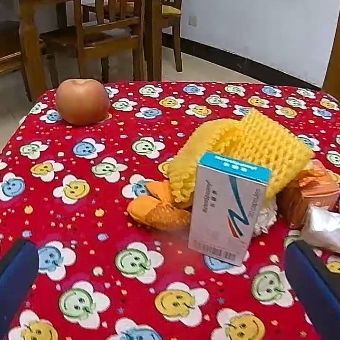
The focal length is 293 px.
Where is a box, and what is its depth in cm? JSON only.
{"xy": [227, 206], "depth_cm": 20.0}
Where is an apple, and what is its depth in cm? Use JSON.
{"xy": [83, 101], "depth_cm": 37.5}
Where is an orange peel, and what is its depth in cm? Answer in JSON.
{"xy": [159, 211], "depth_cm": 24.0}
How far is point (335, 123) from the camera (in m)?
0.417
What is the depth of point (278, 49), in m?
1.725
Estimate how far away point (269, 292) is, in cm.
20.1
